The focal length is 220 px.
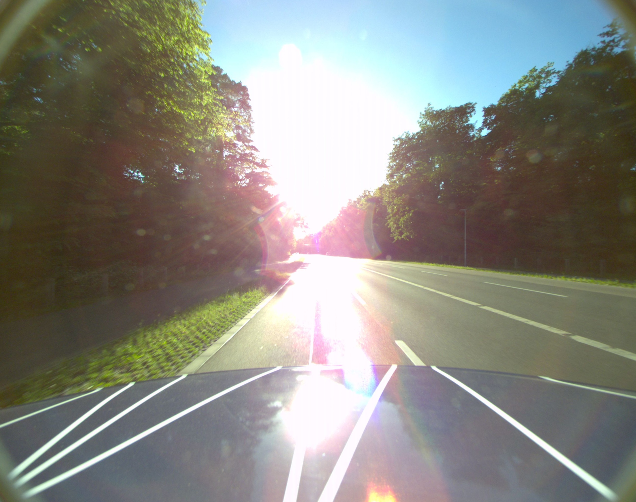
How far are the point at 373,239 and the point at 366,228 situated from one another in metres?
3.76

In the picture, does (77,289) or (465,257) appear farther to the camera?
(465,257)

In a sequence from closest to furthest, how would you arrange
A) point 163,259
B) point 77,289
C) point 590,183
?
point 77,289
point 163,259
point 590,183

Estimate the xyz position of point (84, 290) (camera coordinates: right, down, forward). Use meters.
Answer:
(-8.26, 1.29, 7.87)

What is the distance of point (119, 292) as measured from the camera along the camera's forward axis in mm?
9279

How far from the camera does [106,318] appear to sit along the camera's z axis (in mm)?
5921

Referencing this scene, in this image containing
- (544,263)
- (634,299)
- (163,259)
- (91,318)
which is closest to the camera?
(91,318)

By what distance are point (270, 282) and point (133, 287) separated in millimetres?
5773

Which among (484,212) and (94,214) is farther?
(484,212)

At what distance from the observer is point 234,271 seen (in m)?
20.3

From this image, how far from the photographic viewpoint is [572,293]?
7328mm

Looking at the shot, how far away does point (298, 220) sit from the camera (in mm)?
56696

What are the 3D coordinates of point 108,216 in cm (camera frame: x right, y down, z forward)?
(-649, -115, 687)

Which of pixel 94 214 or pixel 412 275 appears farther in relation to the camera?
pixel 412 275

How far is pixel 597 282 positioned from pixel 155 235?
69.5 ft

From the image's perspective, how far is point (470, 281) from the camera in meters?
10.7

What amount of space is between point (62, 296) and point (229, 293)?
16.6 ft

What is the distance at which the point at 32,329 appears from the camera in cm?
501

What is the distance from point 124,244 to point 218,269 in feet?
22.7

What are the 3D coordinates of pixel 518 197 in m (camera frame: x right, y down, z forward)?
(15.12, -4.27, 16.99)

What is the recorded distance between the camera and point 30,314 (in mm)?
5928

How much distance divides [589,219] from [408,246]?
1384 inches

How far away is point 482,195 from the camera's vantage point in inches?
918
